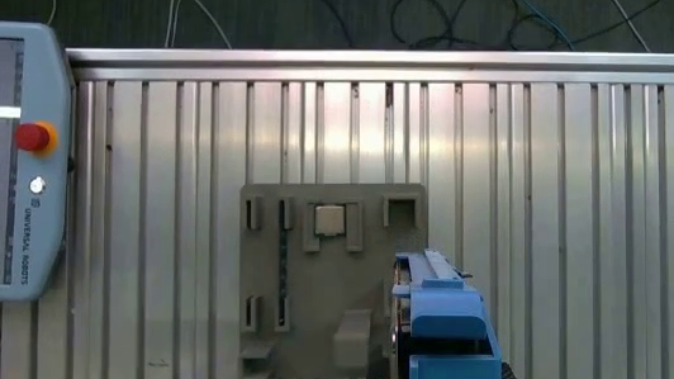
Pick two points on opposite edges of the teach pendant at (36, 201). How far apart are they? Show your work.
Real size: about 29.5 cm
Opposite edges: (36, 23), (36, 299)
Size in the image = 299 - 23 = 276 px
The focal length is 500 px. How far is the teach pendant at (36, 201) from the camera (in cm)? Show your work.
Distance = focal length * real size / size in the image = 500 * 29.5 / 276 = 53.4 cm
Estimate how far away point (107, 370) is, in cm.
56.2
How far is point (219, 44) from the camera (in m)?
1.417
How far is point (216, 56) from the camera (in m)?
0.576
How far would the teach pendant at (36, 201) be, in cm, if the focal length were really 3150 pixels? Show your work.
Distance = focal length * real size / size in the image = 3150 * 29.5 / 276 = 336.7 cm
